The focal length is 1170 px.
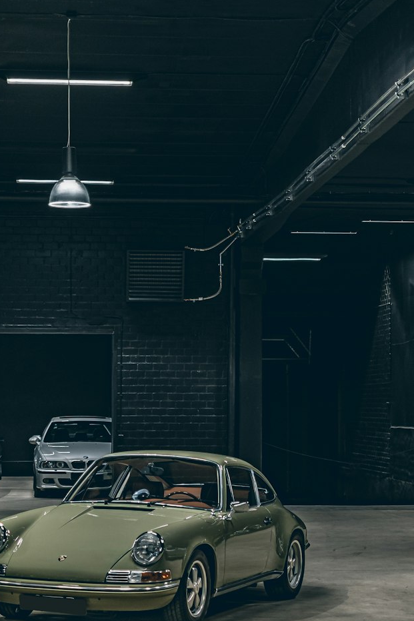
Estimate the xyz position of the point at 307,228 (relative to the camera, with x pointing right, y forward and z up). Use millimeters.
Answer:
(1803, 21136, 1470)

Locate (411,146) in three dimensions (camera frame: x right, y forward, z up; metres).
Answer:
(2.51, 14.53, 2.01)

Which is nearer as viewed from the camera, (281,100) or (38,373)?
(281,100)

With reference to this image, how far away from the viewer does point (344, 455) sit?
91.3 feet

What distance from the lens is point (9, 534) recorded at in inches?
322

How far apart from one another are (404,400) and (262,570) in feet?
45.8

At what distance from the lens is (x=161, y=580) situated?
298 inches

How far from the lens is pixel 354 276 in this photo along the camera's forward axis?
1028 inches

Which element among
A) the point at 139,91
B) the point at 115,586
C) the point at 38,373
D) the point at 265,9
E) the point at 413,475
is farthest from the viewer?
the point at 38,373

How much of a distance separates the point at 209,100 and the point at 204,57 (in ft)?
5.20

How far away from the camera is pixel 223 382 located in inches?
656

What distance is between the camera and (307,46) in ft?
34.7

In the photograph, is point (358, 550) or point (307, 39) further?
point (358, 550)

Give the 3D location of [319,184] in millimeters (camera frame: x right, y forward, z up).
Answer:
(1195, 12620, 1344)

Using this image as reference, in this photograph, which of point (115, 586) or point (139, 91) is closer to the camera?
point (115, 586)

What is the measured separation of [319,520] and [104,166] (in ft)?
18.6

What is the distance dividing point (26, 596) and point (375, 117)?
4876 mm

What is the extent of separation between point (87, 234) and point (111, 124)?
3450mm

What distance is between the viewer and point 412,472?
72.3 feet

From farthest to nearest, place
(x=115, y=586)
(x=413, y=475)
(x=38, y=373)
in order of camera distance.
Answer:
1. (x=38, y=373)
2. (x=413, y=475)
3. (x=115, y=586)

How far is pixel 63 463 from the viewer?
806 inches

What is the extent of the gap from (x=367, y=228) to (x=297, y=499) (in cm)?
554

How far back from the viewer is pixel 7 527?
27.1 feet
